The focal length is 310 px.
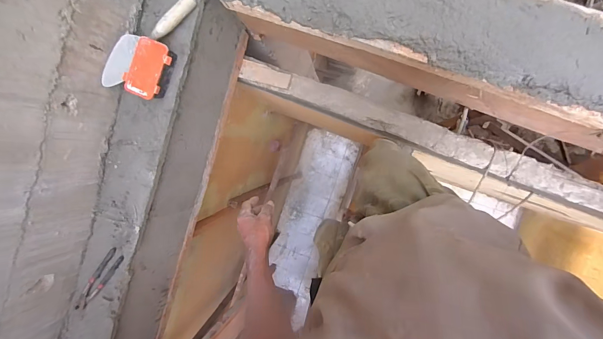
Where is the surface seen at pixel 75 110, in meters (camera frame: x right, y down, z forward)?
(-0.551, -0.145, 0.756)

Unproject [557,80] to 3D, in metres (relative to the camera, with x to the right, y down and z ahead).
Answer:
(0.572, -0.199, 0.693)

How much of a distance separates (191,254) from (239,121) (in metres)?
0.802

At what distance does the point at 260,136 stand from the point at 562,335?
89.09 inches

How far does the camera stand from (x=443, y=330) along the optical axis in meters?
0.215

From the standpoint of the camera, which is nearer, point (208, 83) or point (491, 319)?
point (491, 319)

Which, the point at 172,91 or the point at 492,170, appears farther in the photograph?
the point at 492,170

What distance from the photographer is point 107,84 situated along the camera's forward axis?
2.643 ft

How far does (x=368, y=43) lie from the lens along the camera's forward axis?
76.6 centimetres

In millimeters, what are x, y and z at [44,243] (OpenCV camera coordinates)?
(-645, 187, 778)

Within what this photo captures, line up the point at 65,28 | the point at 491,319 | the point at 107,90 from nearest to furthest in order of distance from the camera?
the point at 491,319, the point at 65,28, the point at 107,90

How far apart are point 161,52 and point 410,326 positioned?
0.802m

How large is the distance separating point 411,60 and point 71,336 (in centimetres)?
125.0

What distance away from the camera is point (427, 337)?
21.5 centimetres

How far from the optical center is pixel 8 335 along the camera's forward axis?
29.87 inches

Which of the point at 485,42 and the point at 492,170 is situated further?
the point at 492,170

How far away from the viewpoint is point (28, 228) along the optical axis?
72.5 cm

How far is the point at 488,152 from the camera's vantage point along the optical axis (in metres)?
1.065

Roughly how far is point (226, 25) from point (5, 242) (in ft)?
2.678

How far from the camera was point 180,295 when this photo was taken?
5.737 feet

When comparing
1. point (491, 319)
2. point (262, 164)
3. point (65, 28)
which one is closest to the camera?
point (491, 319)

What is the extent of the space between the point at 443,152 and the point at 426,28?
1.663 ft

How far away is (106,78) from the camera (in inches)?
31.48
